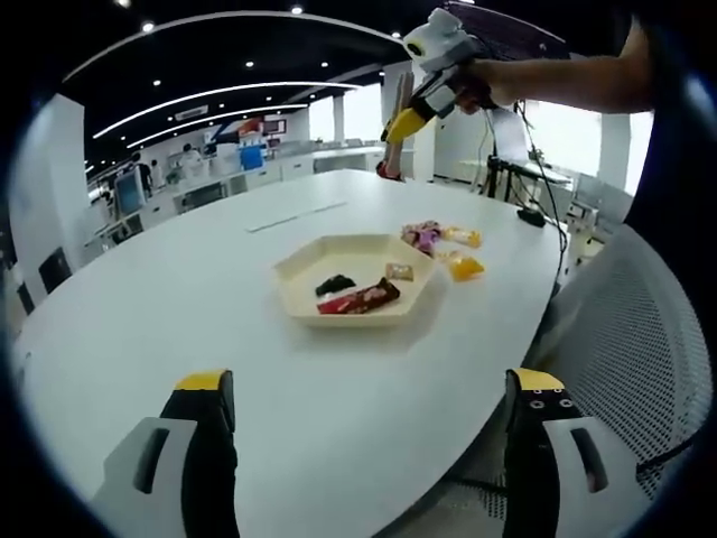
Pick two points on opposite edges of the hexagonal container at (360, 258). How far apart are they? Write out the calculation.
Actual size ≈ 20.6 cm
Edges: (279, 280), (427, 280)
Apparent size = 427 - 279 = 148 px
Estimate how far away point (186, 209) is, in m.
2.264
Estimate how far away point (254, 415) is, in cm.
16.2
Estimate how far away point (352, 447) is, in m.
0.145
